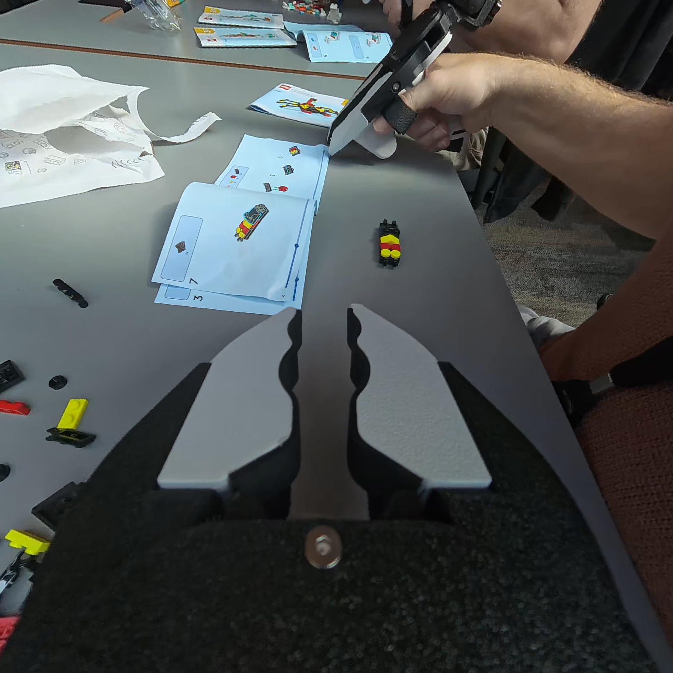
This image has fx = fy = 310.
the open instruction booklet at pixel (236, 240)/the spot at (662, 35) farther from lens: spot at (662, 35)
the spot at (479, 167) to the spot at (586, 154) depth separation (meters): 0.57
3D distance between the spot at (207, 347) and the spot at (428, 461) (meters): 0.17
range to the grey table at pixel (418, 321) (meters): 0.23
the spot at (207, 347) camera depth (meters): 0.20
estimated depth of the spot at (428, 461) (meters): 0.07
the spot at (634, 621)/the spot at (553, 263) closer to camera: spot at (634, 621)
